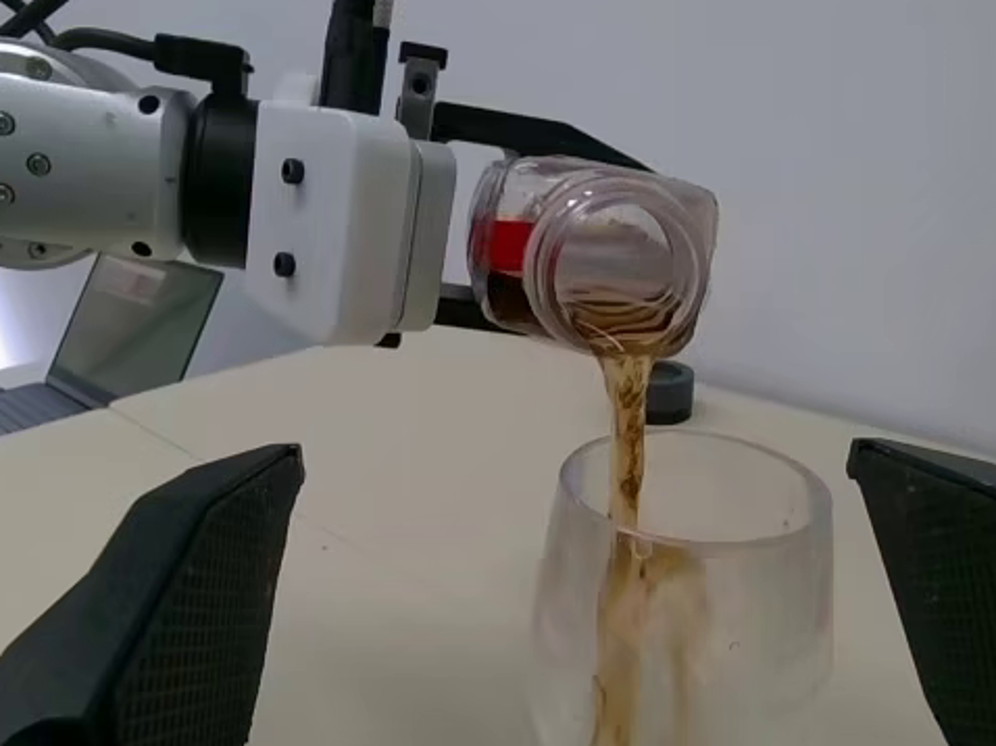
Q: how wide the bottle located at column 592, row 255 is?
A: 0.051 metres.
